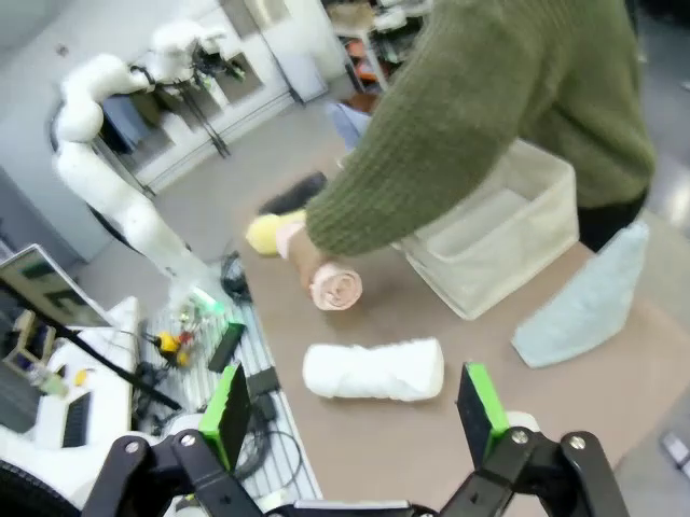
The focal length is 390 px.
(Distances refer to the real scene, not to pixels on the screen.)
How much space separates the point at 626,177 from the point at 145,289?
3.20 meters

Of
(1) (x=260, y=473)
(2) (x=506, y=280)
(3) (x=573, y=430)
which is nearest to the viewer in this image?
(3) (x=573, y=430)

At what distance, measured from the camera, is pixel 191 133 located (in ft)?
13.00

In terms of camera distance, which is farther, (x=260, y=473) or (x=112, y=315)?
(x=112, y=315)

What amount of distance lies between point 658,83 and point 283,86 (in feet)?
12.58

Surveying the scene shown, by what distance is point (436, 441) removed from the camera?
51.8 centimetres

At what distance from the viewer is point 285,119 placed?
4.02 m

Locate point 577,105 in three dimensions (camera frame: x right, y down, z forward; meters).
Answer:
(0.374, -0.265, 0.513)

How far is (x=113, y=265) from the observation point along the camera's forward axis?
11.580ft

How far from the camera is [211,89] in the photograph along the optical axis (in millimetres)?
3785

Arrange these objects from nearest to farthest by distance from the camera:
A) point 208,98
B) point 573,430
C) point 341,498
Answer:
1. point 573,430
2. point 341,498
3. point 208,98

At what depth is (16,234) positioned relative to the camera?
10.009ft

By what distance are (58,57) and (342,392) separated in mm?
4341

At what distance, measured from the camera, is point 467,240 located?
0.73 metres

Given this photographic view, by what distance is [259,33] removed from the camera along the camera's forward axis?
3634 millimetres

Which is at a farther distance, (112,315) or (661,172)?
(661,172)

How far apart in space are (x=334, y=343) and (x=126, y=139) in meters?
4.10

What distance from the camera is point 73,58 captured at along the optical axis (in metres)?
2.86

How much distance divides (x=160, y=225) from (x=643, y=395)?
3.702ft

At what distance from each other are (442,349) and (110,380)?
1.03 meters

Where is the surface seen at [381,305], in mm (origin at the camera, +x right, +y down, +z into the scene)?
(66, 67, 726)

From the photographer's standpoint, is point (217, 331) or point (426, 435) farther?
point (217, 331)

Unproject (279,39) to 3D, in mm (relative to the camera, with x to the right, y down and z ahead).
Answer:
(-730, -2546, 3764)
